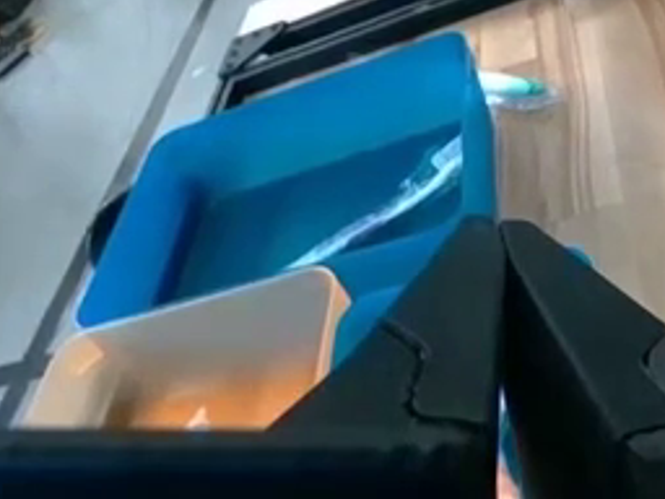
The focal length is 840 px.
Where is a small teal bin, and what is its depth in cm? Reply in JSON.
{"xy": [266, 175], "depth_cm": 64.3}
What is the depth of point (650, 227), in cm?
45.3
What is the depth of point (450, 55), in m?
0.57
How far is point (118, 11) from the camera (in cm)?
387.2
